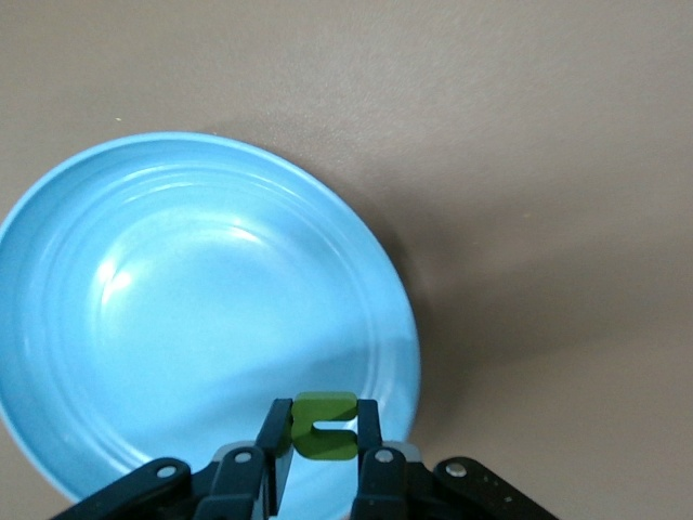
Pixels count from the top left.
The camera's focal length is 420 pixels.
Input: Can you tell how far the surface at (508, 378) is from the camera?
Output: 0.196 m.
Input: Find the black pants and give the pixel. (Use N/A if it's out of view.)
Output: N/A
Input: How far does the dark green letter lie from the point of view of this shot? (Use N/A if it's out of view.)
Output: 0.143 m.
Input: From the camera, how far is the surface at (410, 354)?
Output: 0.178 m.
